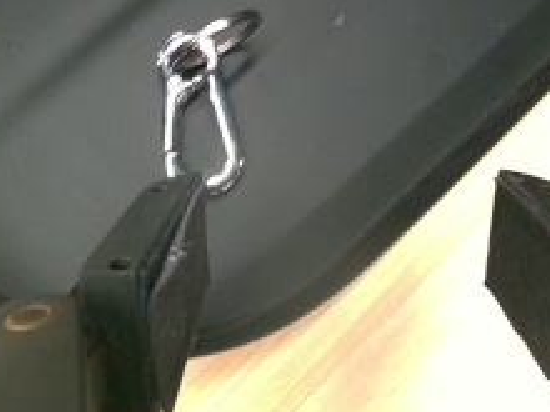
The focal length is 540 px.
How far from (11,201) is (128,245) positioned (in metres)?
0.10

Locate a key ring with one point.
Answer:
(198,116)

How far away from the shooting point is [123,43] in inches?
6.53

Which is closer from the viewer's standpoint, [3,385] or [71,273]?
[3,385]

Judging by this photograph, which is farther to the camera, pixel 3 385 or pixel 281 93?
pixel 281 93

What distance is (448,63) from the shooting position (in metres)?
0.18

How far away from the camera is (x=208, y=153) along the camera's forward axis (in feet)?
0.55

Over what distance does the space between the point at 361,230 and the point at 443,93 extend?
55 mm

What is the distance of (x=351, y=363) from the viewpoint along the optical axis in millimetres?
167

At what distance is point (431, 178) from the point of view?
17.4cm

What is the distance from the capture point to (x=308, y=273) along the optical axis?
0.548 feet

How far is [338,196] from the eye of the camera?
0.559 ft

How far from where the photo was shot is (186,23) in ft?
0.55

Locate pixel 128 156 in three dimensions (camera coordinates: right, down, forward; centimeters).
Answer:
(-4.3, -1.5, 16.4)

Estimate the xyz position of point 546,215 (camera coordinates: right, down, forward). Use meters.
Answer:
(0.042, 0.002, 0.082)

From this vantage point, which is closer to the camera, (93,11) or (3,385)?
(3,385)

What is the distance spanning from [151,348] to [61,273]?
0.316 ft

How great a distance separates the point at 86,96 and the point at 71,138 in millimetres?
14
